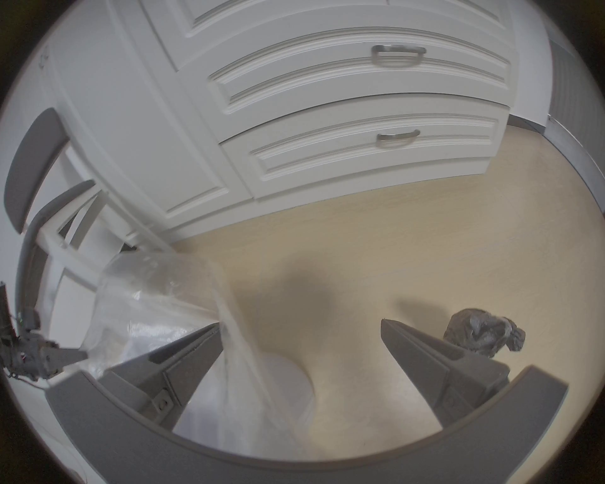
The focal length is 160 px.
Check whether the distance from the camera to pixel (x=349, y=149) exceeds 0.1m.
yes

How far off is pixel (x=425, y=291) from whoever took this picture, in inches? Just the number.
10.6

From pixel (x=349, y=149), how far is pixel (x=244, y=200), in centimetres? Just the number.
31.8

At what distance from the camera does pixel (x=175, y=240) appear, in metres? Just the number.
0.609

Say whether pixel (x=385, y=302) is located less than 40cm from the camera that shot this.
yes

